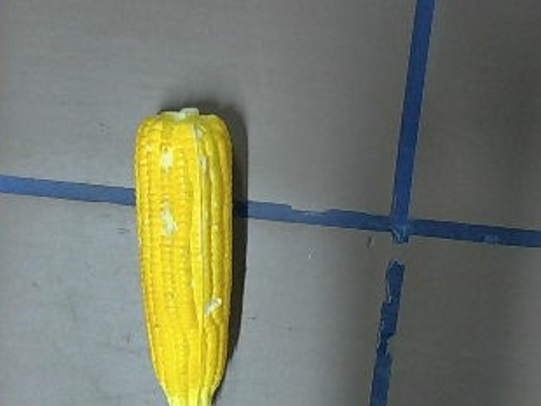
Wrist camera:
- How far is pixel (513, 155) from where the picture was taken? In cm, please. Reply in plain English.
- Around 44.8 centimeters.
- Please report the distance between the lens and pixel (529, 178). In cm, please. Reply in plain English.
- 45.0 centimeters, roughly.
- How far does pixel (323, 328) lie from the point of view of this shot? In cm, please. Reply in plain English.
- 47.2 centimeters.
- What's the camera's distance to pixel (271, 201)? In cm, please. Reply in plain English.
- Roughly 46.0 centimeters.
